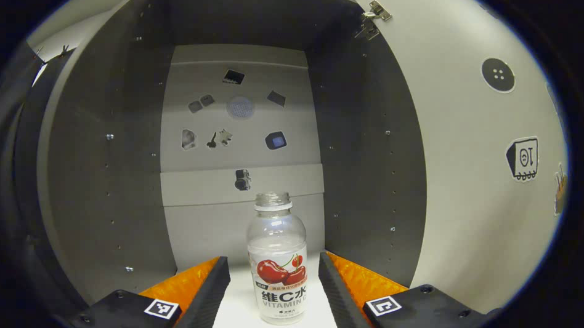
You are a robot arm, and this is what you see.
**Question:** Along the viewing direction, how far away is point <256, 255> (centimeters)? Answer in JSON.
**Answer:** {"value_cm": 18.0}

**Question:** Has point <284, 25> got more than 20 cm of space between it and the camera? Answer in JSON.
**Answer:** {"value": true}

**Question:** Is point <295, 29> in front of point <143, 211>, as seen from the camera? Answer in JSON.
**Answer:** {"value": false}

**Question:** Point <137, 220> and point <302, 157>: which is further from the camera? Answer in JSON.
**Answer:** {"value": "point <302, 157>"}

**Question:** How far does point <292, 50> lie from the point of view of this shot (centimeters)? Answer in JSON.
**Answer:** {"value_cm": 47.0}

